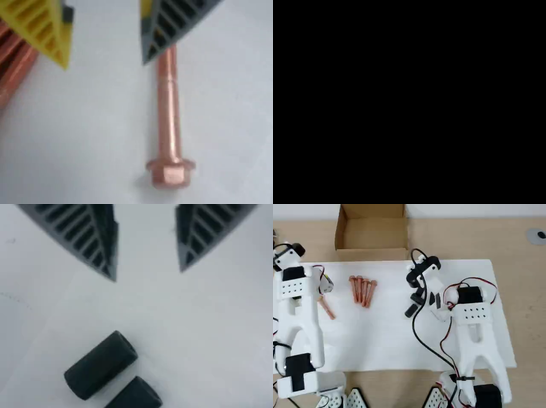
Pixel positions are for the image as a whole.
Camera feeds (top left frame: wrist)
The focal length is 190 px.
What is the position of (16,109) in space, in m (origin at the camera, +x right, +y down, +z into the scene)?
(-0.125, 0.011, 0.210)

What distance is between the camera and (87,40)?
8.34 inches

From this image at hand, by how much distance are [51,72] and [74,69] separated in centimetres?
2.4

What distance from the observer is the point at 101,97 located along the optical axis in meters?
0.213

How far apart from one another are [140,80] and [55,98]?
9.4cm

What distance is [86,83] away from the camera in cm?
21.2

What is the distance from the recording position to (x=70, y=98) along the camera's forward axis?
0.693ft

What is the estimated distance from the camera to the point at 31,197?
227 mm

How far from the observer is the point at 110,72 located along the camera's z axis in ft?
0.697

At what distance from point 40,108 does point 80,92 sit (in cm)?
4.6

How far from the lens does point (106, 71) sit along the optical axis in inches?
8.36

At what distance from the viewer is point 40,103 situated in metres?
0.209

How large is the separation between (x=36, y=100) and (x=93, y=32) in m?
0.095

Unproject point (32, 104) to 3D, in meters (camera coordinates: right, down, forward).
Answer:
(-0.107, 0.005, 0.209)
